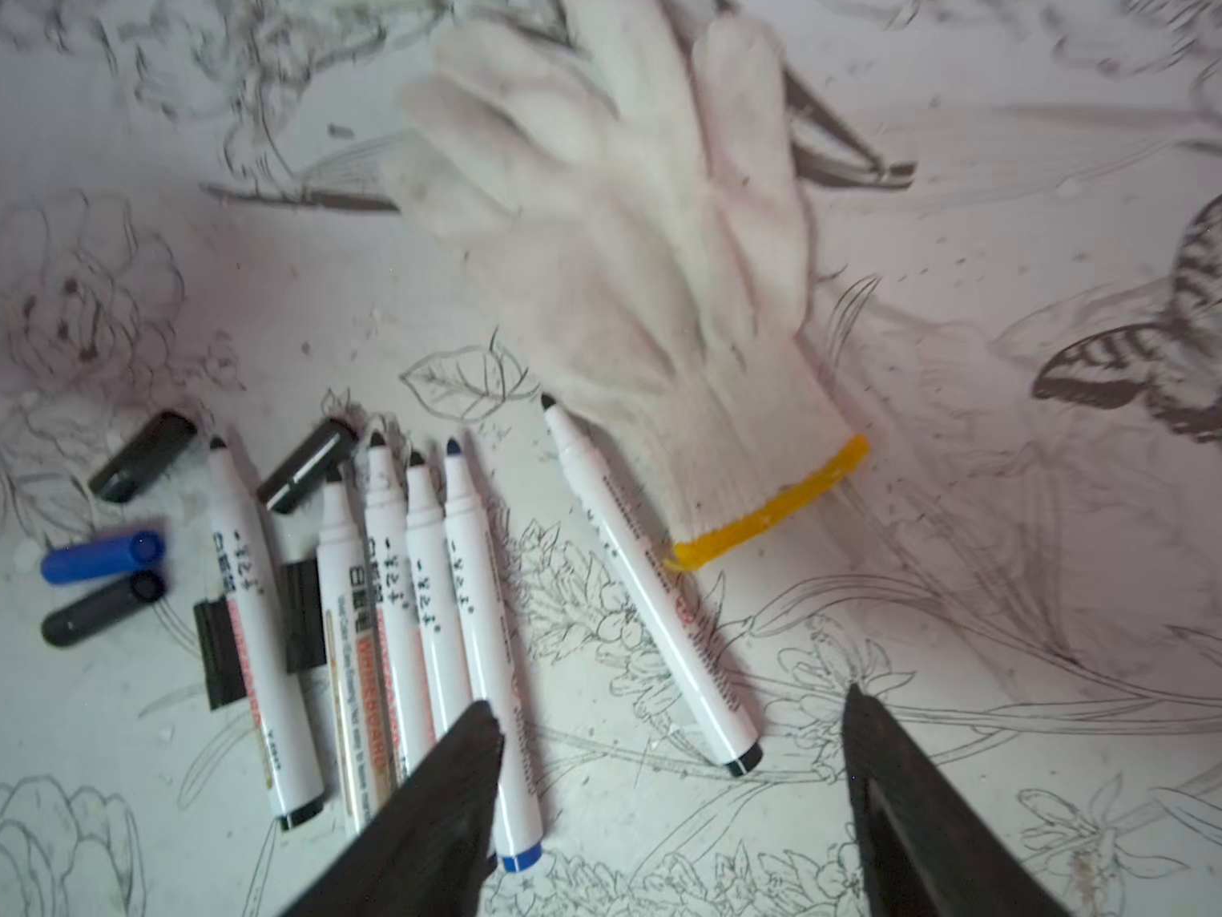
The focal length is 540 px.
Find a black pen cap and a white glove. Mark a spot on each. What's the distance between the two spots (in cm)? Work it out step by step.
Black pen cap: at (328, 444), depth ≈ 18.9 cm
White glove: at (601, 180), depth ≈ 19.3 cm
Difference across the image ≈ 12.9 cm
Depth difference = 19.3 − 18.9 = 0.4 cm
Distance = √(difference across the image² + depth difference²) = √(12.9² + 0.4²) = 12.9 cm
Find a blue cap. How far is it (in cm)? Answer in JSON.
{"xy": [104, 558], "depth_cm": 19.1}
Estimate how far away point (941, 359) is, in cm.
17.9
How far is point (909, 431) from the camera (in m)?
0.177
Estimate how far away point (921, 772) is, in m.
0.075
